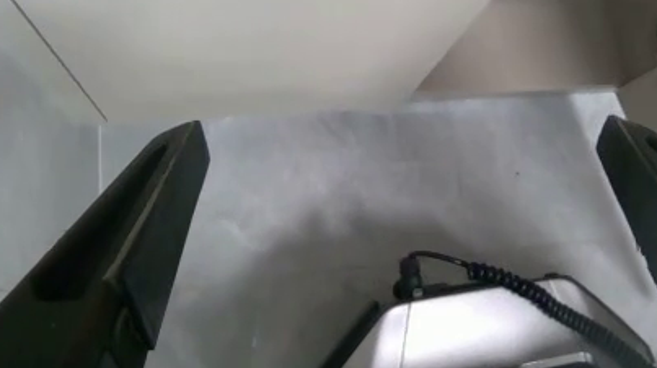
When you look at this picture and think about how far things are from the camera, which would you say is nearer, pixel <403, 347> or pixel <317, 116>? pixel <403, 347>
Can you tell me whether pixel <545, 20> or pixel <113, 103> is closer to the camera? pixel <113, 103>
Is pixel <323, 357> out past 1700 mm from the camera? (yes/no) No.
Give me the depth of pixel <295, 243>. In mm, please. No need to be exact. 770
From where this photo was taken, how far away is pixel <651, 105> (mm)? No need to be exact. 740
